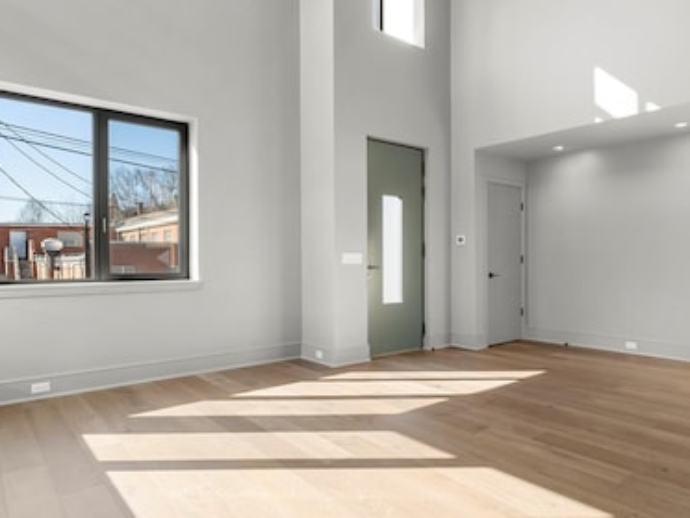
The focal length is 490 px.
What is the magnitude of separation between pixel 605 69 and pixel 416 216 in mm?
2686

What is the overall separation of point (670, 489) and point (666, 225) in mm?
3925

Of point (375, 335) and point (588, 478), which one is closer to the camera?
point (588, 478)

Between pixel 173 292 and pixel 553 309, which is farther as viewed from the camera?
pixel 553 309

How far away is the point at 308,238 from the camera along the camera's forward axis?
5.76 meters

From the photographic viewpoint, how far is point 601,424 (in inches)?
126

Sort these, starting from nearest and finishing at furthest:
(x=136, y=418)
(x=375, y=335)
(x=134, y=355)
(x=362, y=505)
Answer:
1. (x=362, y=505)
2. (x=136, y=418)
3. (x=134, y=355)
4. (x=375, y=335)

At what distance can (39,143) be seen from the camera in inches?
183

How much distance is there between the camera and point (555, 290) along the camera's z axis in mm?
6328

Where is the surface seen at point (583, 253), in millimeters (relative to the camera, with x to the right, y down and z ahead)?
(3105, -73, 6008)

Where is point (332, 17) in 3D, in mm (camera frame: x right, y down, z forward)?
(-87, -2598, 5418)

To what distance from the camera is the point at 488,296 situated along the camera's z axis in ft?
20.8

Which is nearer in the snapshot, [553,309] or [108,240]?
[108,240]

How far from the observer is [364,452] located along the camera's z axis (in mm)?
3003

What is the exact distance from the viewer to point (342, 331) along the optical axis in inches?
214

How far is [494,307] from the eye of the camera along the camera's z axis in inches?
253

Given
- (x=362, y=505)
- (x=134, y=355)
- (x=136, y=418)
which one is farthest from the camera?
(x=134, y=355)

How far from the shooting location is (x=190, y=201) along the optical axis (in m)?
5.30

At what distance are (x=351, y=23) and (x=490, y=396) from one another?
422 cm

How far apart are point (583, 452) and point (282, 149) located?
4363 millimetres

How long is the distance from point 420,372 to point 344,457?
2.19 m

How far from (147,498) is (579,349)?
199 inches

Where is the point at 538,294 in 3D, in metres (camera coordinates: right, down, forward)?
(2.72, 0.49, 6.55)
